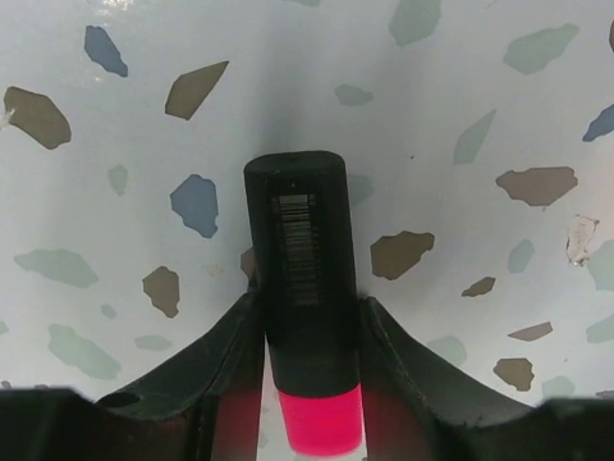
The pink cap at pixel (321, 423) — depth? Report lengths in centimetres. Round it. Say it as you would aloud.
fourteen centimetres
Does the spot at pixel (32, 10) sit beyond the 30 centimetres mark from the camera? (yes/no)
no
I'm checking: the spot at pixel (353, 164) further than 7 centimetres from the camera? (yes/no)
yes
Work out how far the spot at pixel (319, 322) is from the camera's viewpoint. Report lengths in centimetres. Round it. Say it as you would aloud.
thirteen centimetres
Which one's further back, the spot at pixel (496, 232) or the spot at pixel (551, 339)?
the spot at pixel (551, 339)
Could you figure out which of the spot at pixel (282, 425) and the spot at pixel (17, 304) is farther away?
the spot at pixel (282, 425)
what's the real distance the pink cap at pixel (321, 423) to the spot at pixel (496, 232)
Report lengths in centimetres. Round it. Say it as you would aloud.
seven centimetres
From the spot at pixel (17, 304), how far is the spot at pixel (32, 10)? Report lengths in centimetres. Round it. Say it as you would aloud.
nine centimetres
